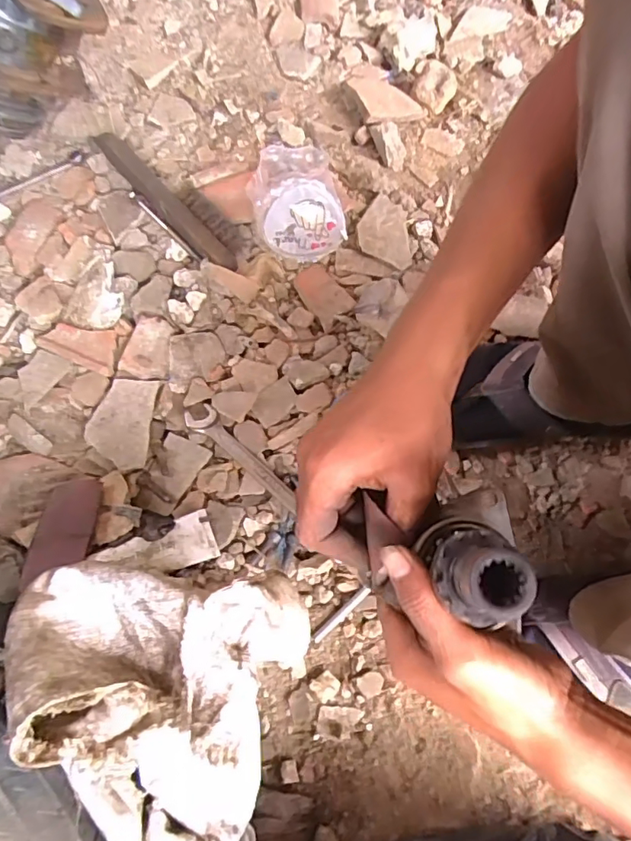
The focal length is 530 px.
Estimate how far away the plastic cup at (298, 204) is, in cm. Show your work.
Opposite edges: (300, 146), (300, 263)
Actual span parallel to the image plane: about 12.9 cm
Span in the image = 263 - 146 = 117 px
Distance from the camera = focal length * actual span / span in the image = 530 * 12.9 / 117 = 58.4 cm
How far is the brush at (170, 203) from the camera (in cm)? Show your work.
Opposite edges: (100, 134), (232, 271)
Actual span parallel to the image plane: about 21.6 cm
Span in the image = sqrt((232 - 100)^2 + (271 - 134)^2) = 190 px
Distance from the camera = focal length * actual span / span in the image = 530 * 21.6 / 190 = 60.3 cm
